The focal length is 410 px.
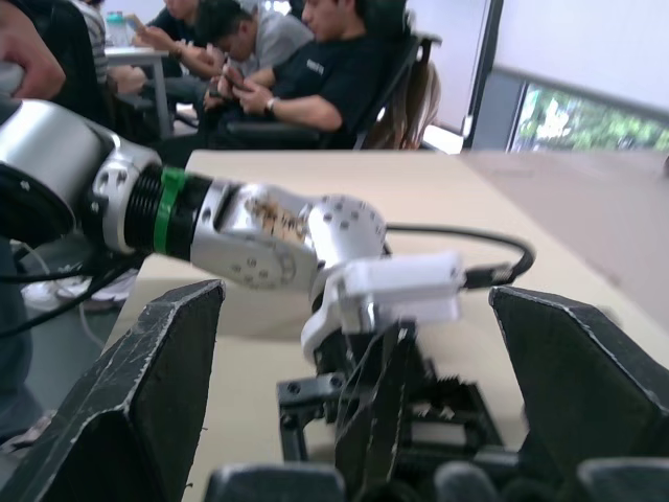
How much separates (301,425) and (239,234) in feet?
0.414

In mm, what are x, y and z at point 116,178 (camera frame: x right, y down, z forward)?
(-125, -40, 232)

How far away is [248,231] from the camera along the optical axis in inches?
9.53

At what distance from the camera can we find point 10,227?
0.229 m

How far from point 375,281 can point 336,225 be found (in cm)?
9.5

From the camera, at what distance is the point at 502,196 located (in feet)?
1.669

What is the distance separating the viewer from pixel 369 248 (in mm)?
250

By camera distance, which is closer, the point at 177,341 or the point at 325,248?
the point at 177,341

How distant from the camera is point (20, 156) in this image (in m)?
0.209

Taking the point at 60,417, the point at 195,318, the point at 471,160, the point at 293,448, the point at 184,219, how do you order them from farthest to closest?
the point at 471,160 > the point at 184,219 > the point at 293,448 > the point at 195,318 > the point at 60,417

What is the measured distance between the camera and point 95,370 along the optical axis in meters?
0.063

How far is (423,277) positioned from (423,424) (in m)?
0.056

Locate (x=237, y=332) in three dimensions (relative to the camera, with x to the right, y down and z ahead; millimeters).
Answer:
(-66, 57, 278)

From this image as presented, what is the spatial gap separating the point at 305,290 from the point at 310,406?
4.49 inches

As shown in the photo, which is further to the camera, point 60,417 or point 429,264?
point 429,264

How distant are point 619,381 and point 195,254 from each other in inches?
8.89

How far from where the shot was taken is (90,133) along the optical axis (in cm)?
23.8

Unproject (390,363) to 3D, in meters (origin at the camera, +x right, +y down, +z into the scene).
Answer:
(0.017, 0.036, 0.128)

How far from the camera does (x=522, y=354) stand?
3.61 inches

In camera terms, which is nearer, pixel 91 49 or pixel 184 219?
pixel 184 219

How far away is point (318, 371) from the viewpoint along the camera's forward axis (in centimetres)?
22.4

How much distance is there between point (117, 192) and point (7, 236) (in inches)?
2.82

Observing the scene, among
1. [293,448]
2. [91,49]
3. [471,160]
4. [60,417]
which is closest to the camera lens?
[60,417]
